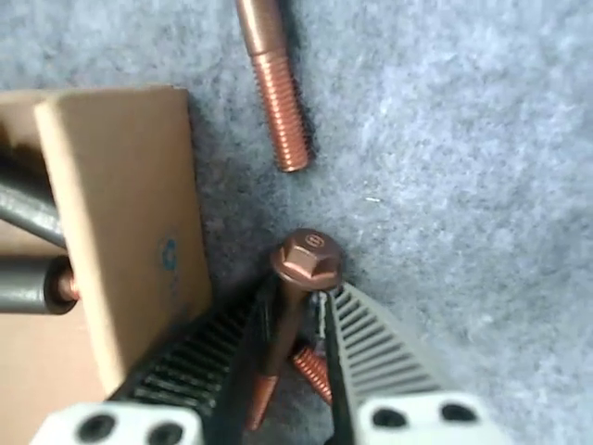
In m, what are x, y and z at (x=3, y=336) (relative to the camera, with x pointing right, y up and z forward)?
(-0.105, -0.041, 0.150)

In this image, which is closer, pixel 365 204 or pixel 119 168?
pixel 119 168

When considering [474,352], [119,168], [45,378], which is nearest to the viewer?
[119,168]

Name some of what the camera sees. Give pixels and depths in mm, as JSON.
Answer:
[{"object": "copper bolt", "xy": [308, 260], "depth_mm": 105}]

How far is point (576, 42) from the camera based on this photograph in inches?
3.68

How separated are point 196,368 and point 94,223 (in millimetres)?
38

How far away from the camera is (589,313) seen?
0.12 metres

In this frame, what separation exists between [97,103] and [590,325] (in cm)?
13.5

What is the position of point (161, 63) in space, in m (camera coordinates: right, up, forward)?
(-0.035, 0.041, 0.109)

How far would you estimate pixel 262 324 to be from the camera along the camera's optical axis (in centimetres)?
11.8

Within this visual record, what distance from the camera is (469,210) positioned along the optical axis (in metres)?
0.11

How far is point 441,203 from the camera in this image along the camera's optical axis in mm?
111

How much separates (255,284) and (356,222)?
0.03 meters

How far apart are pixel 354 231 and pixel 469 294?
3.7 centimetres

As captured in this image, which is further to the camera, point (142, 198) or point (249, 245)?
point (249, 245)

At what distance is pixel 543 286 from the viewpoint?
115 mm

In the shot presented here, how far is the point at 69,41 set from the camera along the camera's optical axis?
0.364 ft

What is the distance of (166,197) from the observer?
100 mm
